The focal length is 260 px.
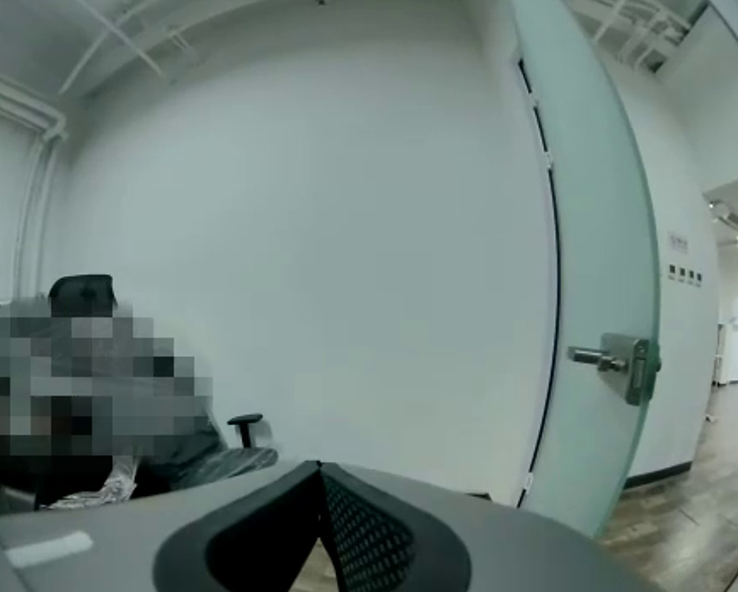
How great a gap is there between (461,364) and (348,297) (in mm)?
560

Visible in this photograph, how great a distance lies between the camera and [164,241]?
1.210 meters

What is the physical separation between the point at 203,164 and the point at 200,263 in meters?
0.587

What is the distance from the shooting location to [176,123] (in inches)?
50.16

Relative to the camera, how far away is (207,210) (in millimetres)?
1204

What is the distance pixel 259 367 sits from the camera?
3.714 ft

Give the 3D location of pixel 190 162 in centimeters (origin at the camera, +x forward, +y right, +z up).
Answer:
(123.7, -100.0, 82.9)

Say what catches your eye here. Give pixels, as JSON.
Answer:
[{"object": "door", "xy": [595, 251]}]

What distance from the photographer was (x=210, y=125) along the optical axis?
125.1 cm

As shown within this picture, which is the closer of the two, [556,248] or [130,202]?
[556,248]

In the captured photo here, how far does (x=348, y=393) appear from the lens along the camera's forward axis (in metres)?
1.096

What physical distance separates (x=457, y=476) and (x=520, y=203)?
1247 mm

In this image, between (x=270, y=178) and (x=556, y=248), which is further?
(x=270, y=178)

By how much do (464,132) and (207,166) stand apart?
133.0 centimetres

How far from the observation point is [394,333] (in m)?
1.099

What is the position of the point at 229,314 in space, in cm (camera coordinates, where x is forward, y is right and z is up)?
(115.8, -69.2, -7.8)

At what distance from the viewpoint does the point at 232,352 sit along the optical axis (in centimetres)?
114.4
